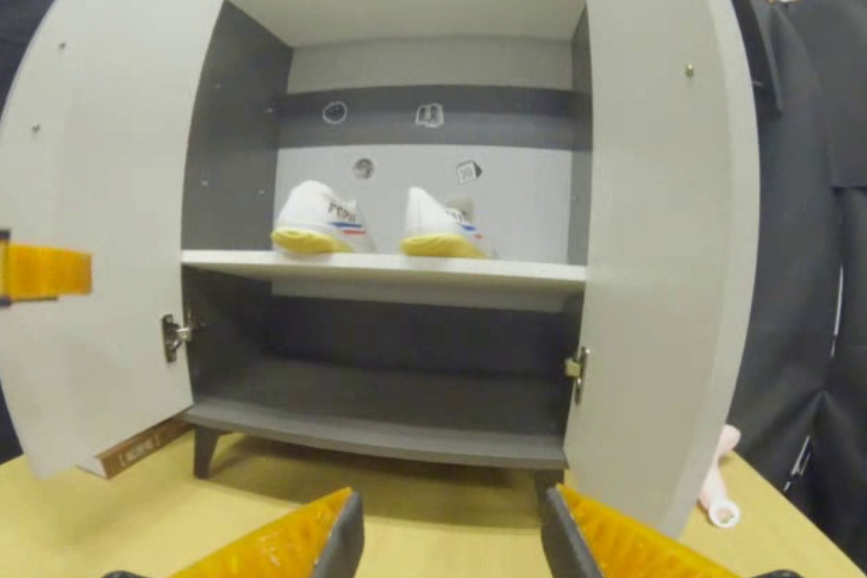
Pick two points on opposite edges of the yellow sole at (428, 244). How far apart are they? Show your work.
True size ~ 7.0 cm
Edges: (402, 243), (474, 246)
Apparent size = sqrt((474 - 402)**2 + (246 - 243)**2) = 72 px
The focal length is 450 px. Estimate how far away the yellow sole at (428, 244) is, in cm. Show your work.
Distance from the camera = focal length * true size / apparent size = 450 * 7.0 / 72 = 43.8 cm
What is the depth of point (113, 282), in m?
0.359
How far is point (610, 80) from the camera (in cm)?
31.3
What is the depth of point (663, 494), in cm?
20.2
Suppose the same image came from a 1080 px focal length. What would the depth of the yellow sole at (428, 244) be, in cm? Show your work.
Distance from the camera = focal length * true size / apparent size = 1080 * 7.0 / 72 = 105.0 cm
